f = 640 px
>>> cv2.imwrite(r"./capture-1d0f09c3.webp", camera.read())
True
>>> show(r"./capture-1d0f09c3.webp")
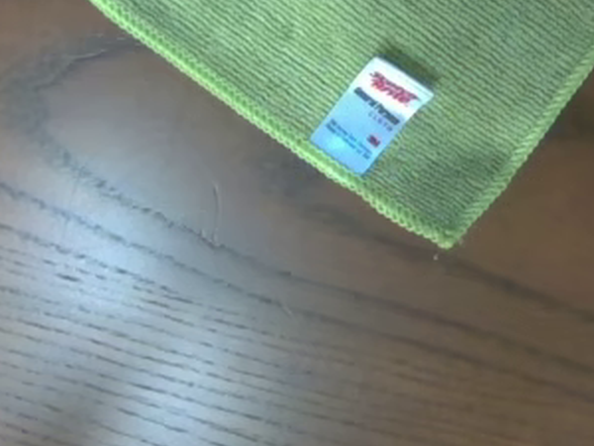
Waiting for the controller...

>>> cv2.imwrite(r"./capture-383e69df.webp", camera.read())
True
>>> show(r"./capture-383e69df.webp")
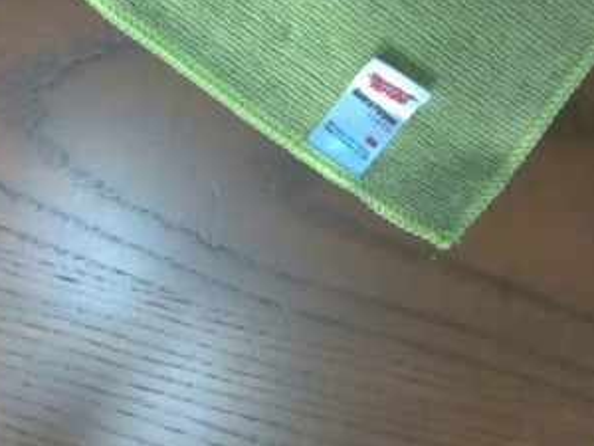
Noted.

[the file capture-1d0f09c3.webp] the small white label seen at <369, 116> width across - 2 cm.
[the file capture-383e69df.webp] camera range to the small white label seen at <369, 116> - 21 cm.
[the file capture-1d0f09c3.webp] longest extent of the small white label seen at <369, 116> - 4 cm.
